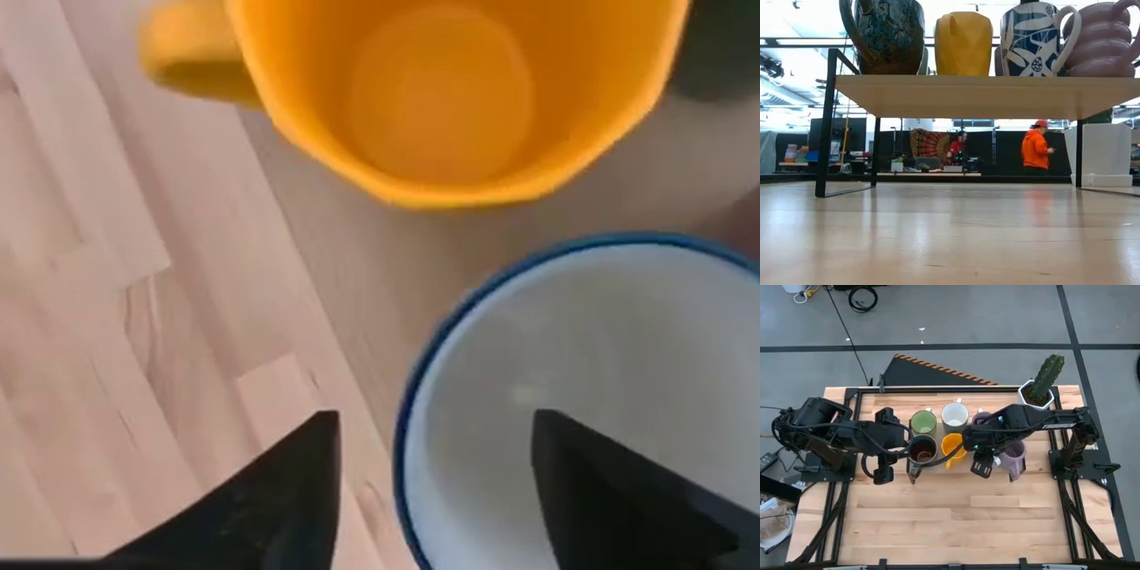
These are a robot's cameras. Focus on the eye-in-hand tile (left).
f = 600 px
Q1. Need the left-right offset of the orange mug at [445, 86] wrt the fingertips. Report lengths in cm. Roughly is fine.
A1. 1 cm right

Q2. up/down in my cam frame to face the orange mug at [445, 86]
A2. Up

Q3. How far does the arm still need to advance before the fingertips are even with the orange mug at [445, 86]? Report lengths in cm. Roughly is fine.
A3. 11 cm

